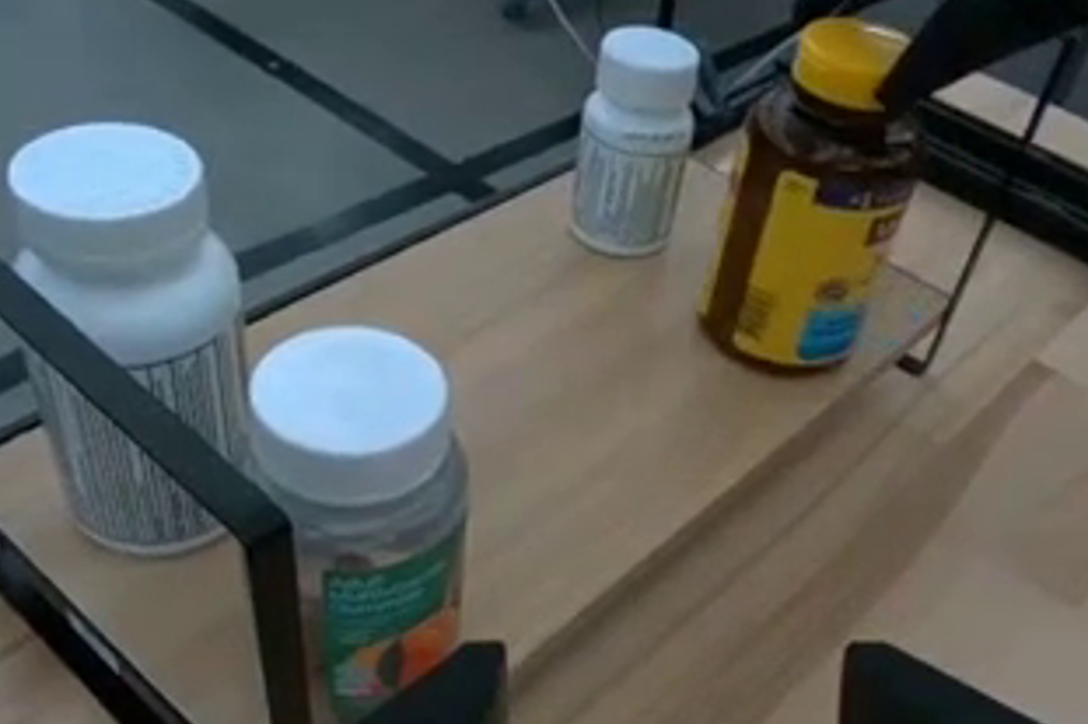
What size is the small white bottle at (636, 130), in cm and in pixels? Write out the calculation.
Physical size ≈ 10.4 cm
Endpoints: (619, 258), (651, 26)
Size in the image = √((651 - 619)² + (258 - 26)²) = 234 px
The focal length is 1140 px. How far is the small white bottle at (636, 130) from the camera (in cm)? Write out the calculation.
Depth = focal length × physical size / size in the image = 1140 × 10.4 / 234 = 50.7 cm
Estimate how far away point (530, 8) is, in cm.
308.6
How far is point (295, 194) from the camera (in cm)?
228.7
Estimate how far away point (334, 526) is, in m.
0.285
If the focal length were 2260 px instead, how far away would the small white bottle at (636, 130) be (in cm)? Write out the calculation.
Depth = focal length × physical size / size in the image = 2260 × 10.4 / 234 = 100.4 cm
